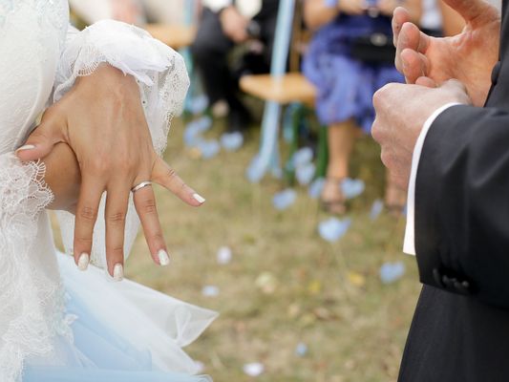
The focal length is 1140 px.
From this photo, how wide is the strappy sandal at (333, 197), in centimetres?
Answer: 8.3 cm.
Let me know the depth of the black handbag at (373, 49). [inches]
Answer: 152.6 in.
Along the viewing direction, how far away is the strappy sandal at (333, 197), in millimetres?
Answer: 4105 mm.
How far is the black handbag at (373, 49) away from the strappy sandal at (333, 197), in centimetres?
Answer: 55.7 cm.
